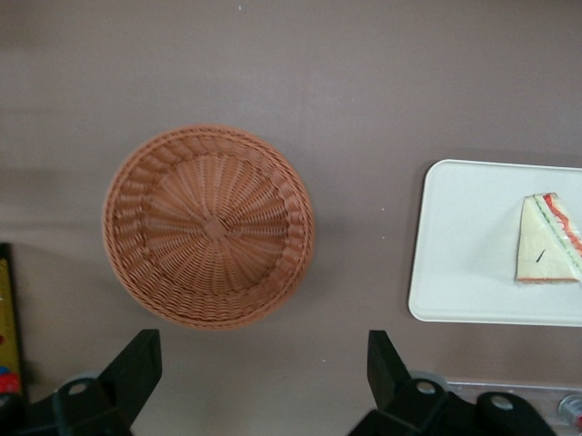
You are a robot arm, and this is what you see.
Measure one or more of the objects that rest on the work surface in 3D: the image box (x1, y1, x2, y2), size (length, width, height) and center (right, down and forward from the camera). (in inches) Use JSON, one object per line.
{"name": "brown wicker basket", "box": [104, 125, 314, 330], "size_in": [11.1, 11.0, 2.3], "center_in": [-4.5, 0.6, 20.4]}

